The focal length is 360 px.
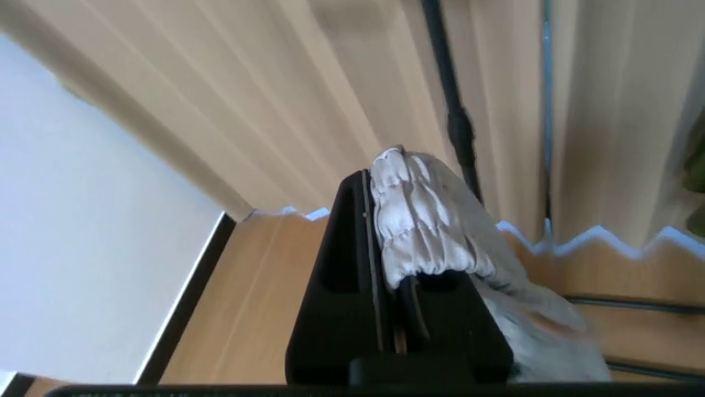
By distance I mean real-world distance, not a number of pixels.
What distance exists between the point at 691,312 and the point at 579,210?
0.363 metres

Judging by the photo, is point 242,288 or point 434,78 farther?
point 242,288

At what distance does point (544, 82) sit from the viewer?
62.3 cm

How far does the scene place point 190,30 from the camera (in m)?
0.828

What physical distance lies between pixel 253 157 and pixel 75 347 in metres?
0.924

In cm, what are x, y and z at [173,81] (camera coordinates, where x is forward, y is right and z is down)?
(103.2, -51.0, -34.8)

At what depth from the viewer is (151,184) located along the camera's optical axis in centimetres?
140.3

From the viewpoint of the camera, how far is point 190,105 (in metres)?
1.115

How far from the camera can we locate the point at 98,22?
91.3 cm

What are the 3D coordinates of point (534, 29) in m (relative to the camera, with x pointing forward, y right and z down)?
(0.554, 0.293, -0.269)

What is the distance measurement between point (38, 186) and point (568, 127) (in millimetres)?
1469

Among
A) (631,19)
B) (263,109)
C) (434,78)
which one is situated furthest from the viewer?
(263,109)

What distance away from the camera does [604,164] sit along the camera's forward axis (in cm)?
74.0

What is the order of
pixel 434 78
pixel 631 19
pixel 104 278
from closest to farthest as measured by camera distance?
pixel 631 19, pixel 434 78, pixel 104 278

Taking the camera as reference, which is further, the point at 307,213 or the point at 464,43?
the point at 307,213

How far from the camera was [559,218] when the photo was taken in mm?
920

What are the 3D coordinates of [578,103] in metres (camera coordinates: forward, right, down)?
(0.639, 0.418, -0.177)

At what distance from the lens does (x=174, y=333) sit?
5.111 feet

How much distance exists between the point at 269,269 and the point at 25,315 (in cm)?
81.9

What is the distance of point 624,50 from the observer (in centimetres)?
53.9

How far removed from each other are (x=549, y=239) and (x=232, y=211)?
4.259 ft

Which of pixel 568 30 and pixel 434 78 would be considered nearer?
pixel 568 30

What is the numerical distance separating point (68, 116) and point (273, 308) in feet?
3.264
